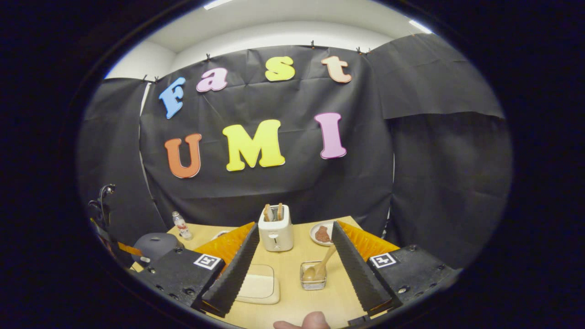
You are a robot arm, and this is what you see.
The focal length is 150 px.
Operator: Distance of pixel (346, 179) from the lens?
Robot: Its depth is about 88.1 cm.
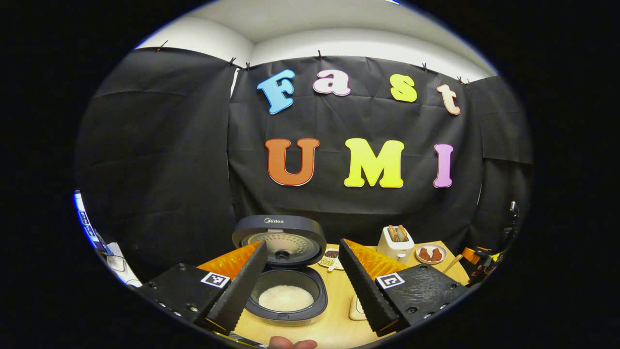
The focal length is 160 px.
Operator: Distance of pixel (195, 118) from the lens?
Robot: Its depth is about 63.1 cm.
